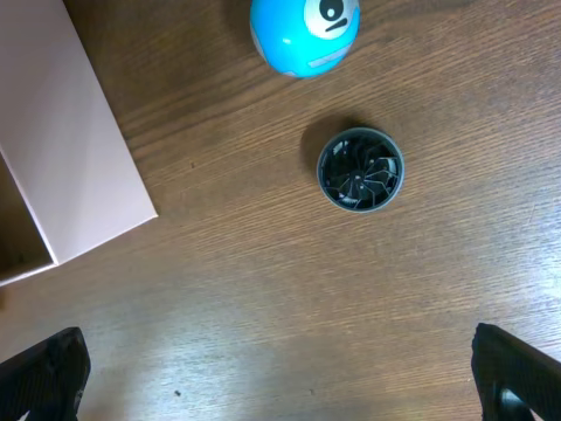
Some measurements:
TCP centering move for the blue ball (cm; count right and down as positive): (2, -7)
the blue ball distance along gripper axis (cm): 14
